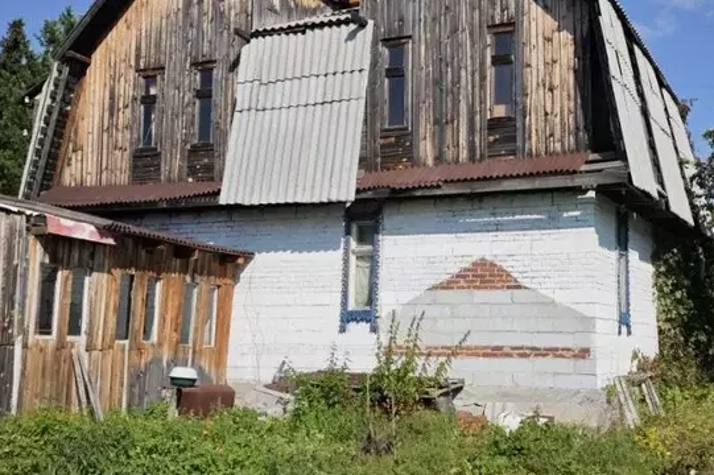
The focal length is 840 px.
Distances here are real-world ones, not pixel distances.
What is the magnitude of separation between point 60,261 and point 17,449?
294 cm

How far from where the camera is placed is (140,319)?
42.1 feet

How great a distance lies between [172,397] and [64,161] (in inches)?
248

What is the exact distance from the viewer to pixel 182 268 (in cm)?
1369

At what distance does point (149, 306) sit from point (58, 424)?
3.22 m

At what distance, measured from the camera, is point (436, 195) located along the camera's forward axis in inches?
509

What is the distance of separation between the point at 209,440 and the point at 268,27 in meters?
8.43

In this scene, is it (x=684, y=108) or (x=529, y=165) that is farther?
(x=684, y=108)

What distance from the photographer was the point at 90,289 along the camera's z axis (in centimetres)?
1197

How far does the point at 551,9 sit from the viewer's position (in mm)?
12931

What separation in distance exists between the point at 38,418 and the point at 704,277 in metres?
13.2

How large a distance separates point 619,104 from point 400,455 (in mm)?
6154

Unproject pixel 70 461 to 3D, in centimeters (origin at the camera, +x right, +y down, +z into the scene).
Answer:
(-259, 204, 779)

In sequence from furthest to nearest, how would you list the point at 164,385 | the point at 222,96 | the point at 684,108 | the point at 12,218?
the point at 684,108, the point at 222,96, the point at 164,385, the point at 12,218

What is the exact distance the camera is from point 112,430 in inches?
352

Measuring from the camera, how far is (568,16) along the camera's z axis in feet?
41.9

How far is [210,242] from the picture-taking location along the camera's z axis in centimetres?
1509

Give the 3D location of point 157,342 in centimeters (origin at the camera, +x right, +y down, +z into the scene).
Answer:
(-303, 162, 1313)

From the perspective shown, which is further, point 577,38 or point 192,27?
point 192,27

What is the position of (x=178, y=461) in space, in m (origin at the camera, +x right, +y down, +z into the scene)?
(-1.64, 2.08, 7.85)

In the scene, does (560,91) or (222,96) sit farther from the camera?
(222,96)

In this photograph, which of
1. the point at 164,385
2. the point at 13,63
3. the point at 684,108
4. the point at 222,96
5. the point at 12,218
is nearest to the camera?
the point at 12,218

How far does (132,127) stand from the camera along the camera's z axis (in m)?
16.4
